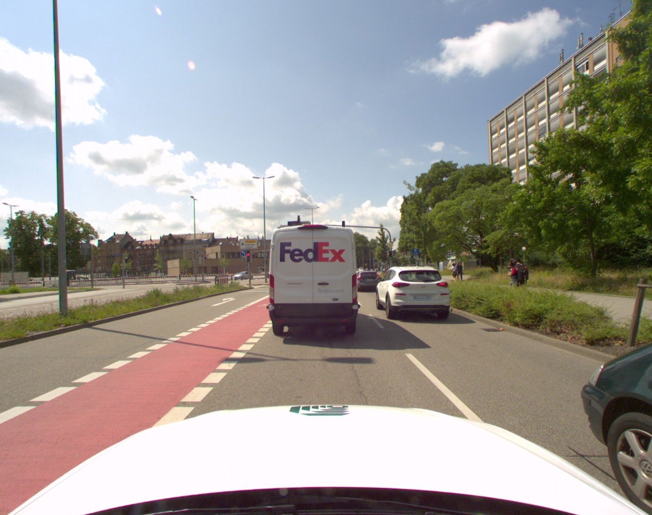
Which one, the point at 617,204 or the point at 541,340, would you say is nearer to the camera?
the point at 617,204

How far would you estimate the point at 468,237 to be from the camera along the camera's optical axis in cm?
3100

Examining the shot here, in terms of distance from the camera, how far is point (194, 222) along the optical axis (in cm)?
5270

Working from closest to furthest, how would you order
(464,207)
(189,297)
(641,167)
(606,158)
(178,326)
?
(641,167) → (606,158) → (178,326) → (189,297) → (464,207)

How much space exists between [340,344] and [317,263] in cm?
175

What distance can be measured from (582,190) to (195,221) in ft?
171

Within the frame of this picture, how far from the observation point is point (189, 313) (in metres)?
12.9

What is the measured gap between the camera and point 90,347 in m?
7.11

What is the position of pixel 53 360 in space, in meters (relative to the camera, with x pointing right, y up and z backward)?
(-4.70, -1.76, -5.98)

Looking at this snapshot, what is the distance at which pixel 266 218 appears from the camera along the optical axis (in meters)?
34.0

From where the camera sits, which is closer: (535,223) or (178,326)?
(178,326)

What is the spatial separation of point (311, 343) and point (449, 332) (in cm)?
346

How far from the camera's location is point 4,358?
20.0 ft

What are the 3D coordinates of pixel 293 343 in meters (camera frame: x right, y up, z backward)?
(-0.69, -1.79, -7.51)

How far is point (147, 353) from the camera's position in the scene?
21.9ft

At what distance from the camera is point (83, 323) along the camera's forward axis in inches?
382

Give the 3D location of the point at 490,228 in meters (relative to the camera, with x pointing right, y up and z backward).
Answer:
(13.33, 2.30, -29.78)

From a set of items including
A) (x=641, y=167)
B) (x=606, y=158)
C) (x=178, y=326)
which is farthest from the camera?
(x=178, y=326)

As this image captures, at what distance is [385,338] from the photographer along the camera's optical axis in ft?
25.8

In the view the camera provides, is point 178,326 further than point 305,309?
Yes

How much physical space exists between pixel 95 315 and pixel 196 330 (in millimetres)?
3988

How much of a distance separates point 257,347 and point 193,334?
2.38 m

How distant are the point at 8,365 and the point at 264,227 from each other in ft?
121
